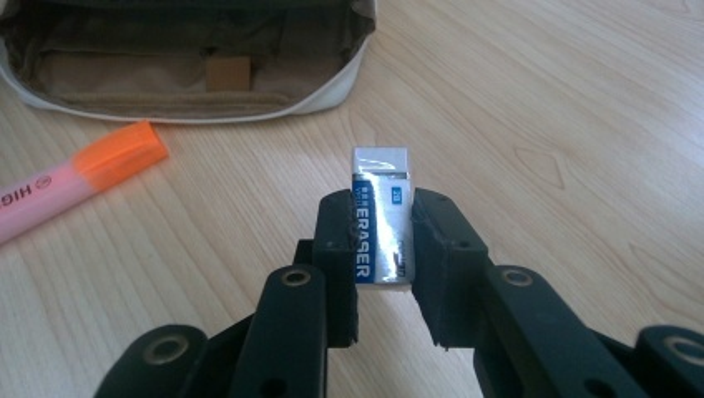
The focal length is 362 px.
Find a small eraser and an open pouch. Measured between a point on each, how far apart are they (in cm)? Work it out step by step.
Small eraser: at (380, 223), depth ≈ 8.9 cm
Open pouch: at (191, 58), depth ≈ 21.8 cm
Offset in the image plane ≈ 13.9 cm
Depth offset = 21.8 − 8.9 = 12.9 cm
Distance = √(offset in the image plane² + depth offset²) = √(13.9² + 12.9²) = 19.0 cm
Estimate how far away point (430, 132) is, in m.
0.20
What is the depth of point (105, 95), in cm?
20.6
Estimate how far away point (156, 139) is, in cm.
19.0
